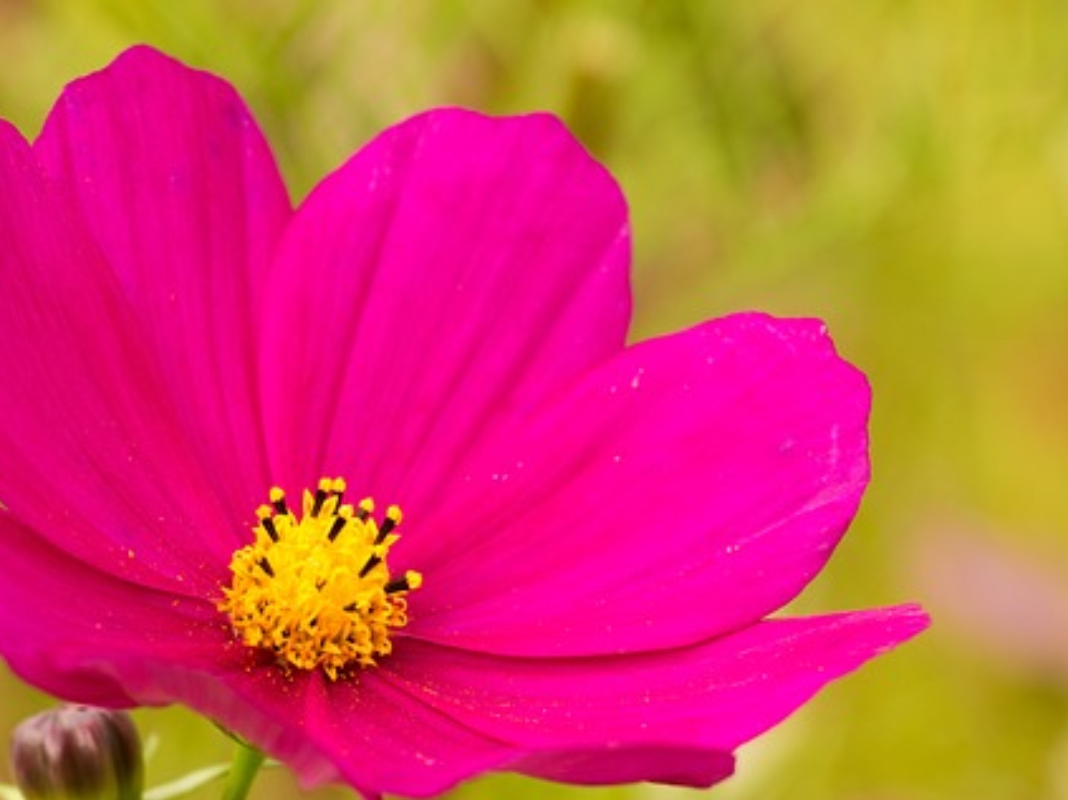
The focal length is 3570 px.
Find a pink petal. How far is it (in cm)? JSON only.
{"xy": [97, 319], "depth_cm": 22.4}
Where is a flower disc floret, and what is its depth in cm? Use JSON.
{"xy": [319, 584], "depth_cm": 23.6}
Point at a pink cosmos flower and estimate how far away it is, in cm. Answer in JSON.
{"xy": [349, 405], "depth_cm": 24.1}
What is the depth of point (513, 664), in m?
0.236
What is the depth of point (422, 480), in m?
0.245
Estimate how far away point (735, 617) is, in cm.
22.3
